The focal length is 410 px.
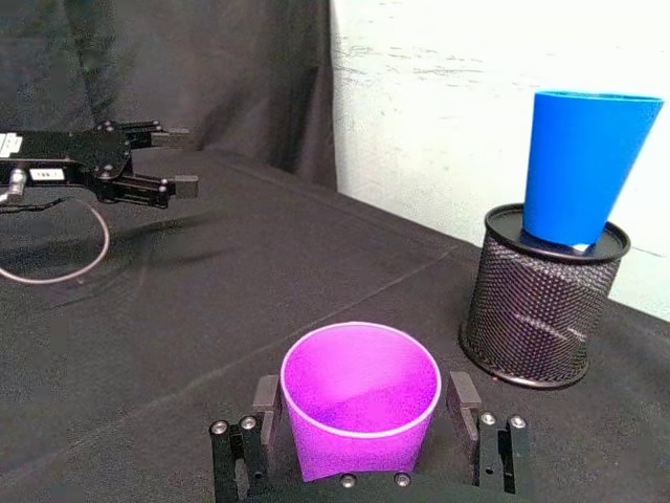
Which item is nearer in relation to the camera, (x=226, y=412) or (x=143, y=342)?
(x=226, y=412)

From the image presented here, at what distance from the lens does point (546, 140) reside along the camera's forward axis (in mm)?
225

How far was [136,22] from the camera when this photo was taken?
70.2 cm

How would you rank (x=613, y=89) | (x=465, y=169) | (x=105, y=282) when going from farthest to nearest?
1. (x=465, y=169)
2. (x=613, y=89)
3. (x=105, y=282)

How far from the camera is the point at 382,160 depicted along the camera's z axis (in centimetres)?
90.8

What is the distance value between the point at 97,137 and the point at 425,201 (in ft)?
2.072

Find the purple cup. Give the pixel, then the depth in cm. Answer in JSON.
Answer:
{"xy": [356, 441], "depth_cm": 12.7}

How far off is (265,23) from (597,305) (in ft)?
2.574

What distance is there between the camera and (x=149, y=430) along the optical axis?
232 mm

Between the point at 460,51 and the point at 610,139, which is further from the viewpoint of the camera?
the point at 460,51

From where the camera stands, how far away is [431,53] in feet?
2.415

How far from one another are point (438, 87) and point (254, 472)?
0.751 m

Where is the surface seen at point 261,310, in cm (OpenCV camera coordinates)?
(-6.0, 4.8, 34.0)

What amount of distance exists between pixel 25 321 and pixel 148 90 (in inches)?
22.28

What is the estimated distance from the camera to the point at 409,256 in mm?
434

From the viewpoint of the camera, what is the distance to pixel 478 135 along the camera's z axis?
709 millimetres

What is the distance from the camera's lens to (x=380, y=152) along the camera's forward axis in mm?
906

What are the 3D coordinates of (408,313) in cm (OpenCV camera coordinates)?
(6.2, 5.1, 34.2)
